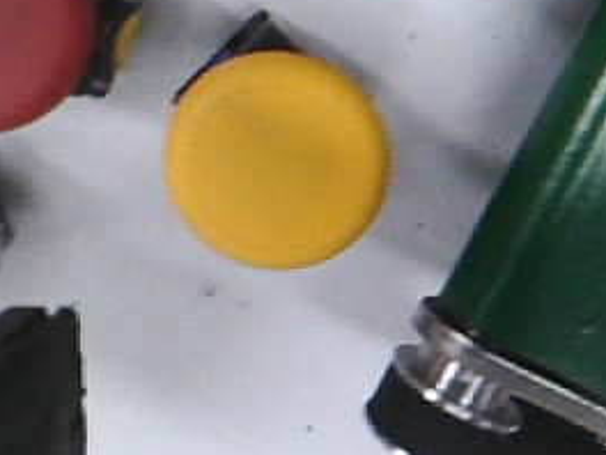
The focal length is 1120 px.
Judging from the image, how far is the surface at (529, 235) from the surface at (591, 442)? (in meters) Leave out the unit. 0.047
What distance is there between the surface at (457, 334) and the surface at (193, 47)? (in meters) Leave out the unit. 0.098
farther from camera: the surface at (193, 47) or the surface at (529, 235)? surface at (193, 47)
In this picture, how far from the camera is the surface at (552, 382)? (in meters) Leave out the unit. 0.207
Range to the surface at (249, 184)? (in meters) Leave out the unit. 0.193
